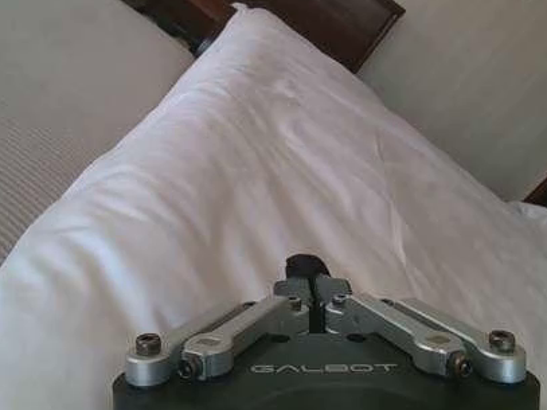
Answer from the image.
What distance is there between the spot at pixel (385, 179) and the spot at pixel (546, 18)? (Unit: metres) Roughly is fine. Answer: ~2.96 metres
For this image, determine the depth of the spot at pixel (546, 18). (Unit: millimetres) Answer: Estimated at 3111 millimetres.
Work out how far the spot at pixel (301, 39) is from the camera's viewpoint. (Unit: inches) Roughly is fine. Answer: 54 inches.
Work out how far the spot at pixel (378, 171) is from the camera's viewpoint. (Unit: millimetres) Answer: The camera is 805 millimetres from the spot at pixel (378, 171).
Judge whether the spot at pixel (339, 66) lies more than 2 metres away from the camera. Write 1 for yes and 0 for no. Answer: 0
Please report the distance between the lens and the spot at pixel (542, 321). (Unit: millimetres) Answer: 773 millimetres, roughly.
